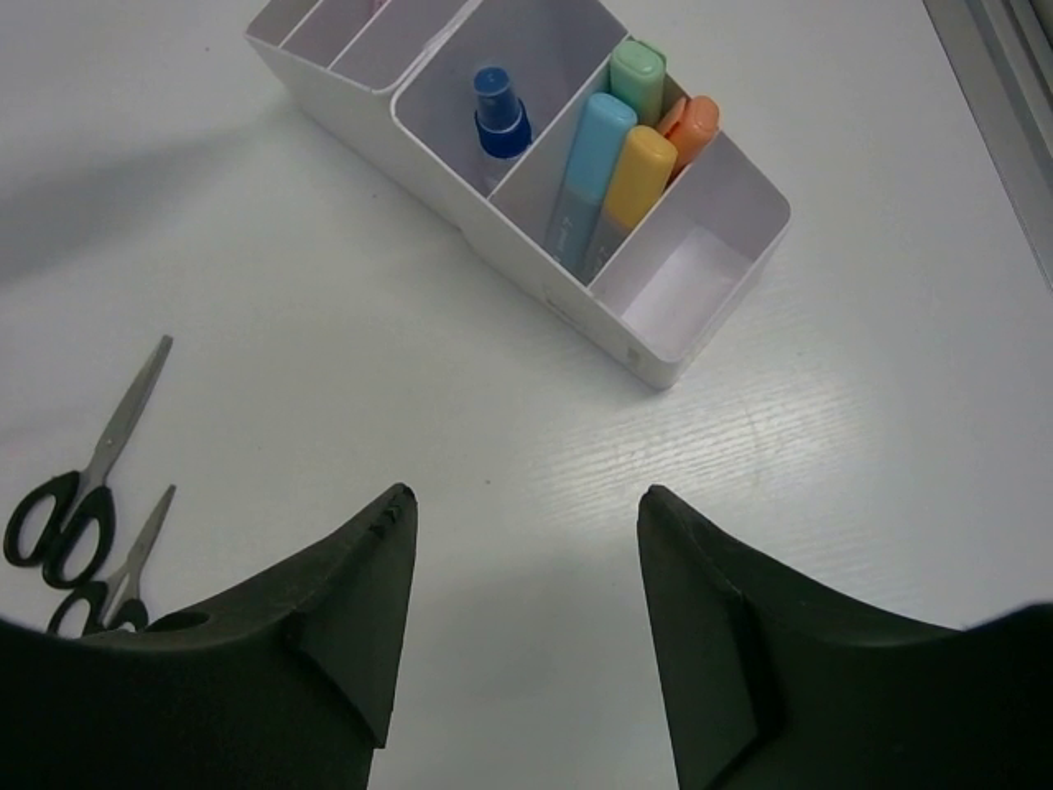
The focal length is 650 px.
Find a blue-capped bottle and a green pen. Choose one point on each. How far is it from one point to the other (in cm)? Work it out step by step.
Blue-capped bottle: pixel (502, 122), depth ~ 26.2 cm
Green pen: pixel (637, 65), depth ~ 25.5 cm
Gap across the image ~ 5.7 cm
Depth gap = 26.2 - 25.5 = 0.7 cm
Distance = sqrt(gap across the image**2 + depth gap**2) = sqrt(5.7**2 + 0.7**2) = 5.7 cm
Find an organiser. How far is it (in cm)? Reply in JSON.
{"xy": [696, 255], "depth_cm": 35.3}
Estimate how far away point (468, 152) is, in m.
0.29
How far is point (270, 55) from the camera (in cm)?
32.6
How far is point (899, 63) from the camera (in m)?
0.37
